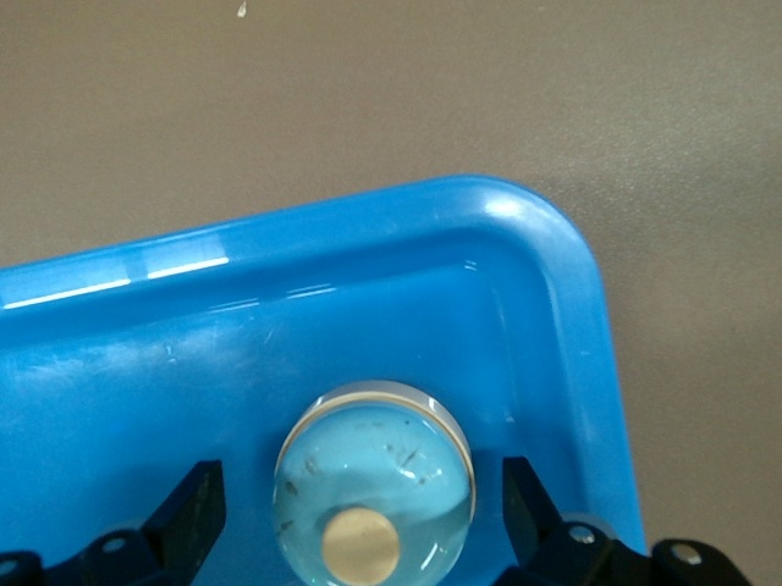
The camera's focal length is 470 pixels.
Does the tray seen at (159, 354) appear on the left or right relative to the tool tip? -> left
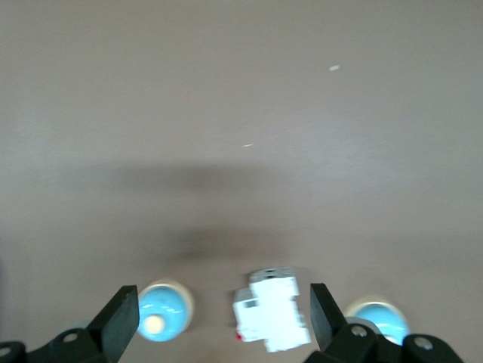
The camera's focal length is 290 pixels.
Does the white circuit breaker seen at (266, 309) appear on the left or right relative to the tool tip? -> right
